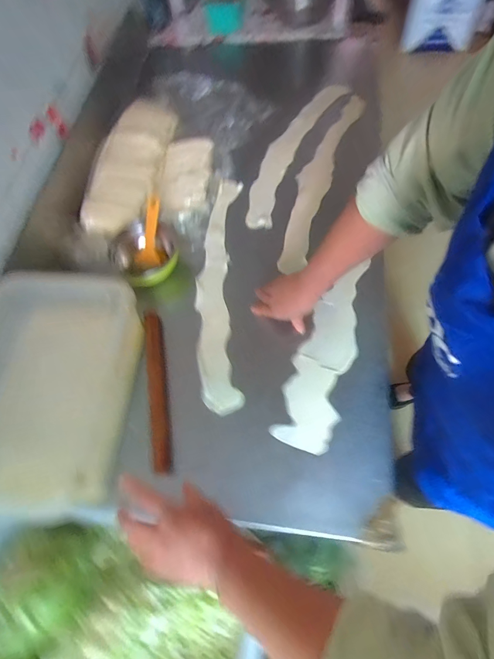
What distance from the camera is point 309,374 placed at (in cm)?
59.9

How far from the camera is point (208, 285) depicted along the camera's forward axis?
708 mm

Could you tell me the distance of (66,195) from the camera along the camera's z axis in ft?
2.582

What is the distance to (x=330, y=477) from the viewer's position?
0.527 meters

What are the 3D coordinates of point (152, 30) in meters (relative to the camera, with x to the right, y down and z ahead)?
(-0.262, -0.838, 1.003)

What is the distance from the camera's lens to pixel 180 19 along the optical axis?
1.078 metres

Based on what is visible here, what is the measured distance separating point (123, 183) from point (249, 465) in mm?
694

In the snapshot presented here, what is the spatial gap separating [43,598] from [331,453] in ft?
1.848

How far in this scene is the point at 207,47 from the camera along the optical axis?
1.070 meters

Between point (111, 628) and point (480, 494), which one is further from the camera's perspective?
point (111, 628)

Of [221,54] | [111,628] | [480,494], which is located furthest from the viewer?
[221,54]

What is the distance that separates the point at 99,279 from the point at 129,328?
0.096 metres

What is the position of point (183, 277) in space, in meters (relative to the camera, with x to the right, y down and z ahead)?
(-0.129, -0.104, 0.712)

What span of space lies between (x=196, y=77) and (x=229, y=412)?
913 mm

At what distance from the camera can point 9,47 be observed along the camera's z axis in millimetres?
757

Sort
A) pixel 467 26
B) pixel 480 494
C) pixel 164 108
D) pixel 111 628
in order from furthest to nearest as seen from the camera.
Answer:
pixel 467 26 > pixel 164 108 > pixel 111 628 > pixel 480 494

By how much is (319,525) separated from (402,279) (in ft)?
2.879

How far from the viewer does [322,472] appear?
53.3 cm

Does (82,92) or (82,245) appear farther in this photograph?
(82,92)

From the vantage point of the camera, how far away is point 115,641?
1.946 feet

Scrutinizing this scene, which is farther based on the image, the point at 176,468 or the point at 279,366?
the point at 279,366

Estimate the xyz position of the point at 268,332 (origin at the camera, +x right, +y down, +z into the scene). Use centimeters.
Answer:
(4.4, 0.8, 66.5)

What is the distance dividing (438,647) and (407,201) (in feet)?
1.268
